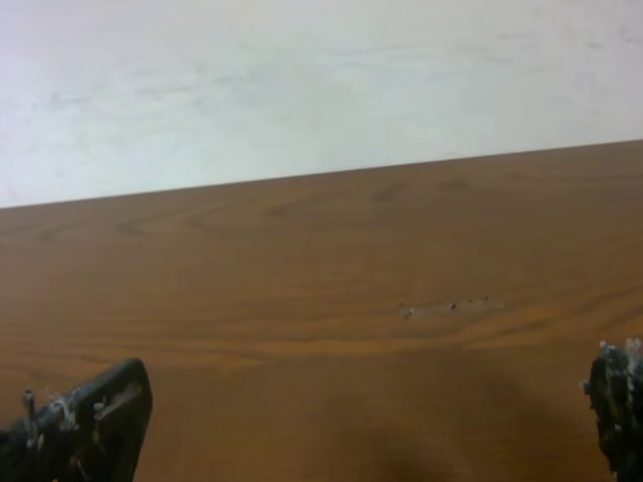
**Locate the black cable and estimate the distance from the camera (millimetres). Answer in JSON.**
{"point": null, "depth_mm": null}

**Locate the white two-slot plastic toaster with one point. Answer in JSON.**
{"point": null}

